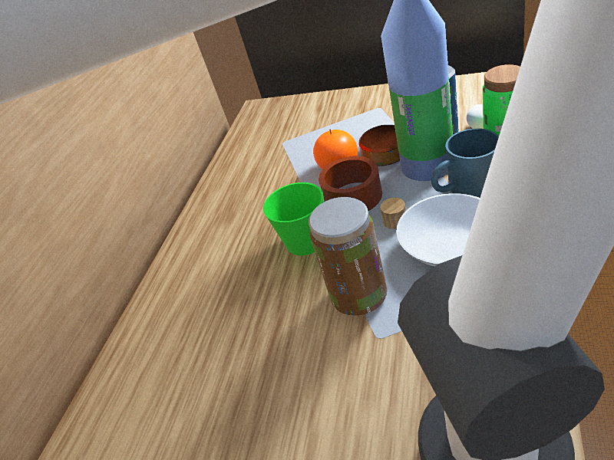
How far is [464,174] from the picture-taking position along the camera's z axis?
2.510ft

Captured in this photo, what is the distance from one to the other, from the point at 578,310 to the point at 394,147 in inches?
23.04

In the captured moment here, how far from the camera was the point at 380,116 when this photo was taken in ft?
3.386

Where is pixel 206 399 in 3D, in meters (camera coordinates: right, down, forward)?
(-0.122, 0.207, 0.641)

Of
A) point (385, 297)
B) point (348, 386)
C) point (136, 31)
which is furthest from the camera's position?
point (385, 297)

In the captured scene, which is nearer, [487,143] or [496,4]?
[487,143]

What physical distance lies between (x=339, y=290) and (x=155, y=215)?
0.495 m

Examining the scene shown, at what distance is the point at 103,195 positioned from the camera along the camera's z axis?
866 mm

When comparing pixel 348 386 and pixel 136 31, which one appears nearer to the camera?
pixel 136 31

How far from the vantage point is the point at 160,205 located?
3.346ft

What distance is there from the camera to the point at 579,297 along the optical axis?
1.051 ft

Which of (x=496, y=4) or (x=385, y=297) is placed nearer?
(x=385, y=297)

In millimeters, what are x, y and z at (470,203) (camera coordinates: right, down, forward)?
(231, -38, 744)

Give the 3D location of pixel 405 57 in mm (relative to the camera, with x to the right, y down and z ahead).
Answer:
(135, -236, 716)

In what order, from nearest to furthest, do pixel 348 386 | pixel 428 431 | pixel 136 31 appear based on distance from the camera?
pixel 136 31, pixel 428 431, pixel 348 386

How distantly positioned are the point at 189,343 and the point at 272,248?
19.4cm

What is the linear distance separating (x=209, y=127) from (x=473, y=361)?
38.56 inches

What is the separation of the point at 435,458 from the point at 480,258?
0.253 m

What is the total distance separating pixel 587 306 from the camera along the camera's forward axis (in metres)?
1.591

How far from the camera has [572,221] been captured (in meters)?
0.280

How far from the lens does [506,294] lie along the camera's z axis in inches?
12.64

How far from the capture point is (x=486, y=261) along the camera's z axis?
0.325 meters

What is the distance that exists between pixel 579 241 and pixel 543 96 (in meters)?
0.083
